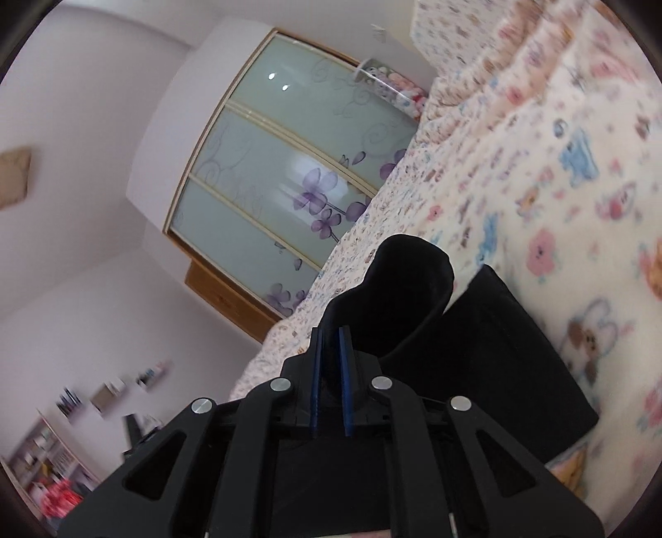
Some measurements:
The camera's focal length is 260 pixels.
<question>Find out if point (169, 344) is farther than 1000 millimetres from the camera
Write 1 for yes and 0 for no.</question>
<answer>1</answer>
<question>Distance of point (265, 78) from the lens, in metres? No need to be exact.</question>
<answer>1.84 metres.</answer>
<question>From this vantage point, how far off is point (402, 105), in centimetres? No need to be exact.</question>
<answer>155 centimetres.</answer>
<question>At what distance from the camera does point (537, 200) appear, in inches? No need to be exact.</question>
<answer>5 inches.</answer>
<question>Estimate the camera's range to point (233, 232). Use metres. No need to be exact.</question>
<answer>2.46 metres.</answer>
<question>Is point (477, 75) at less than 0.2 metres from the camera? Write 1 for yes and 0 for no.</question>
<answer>0</answer>
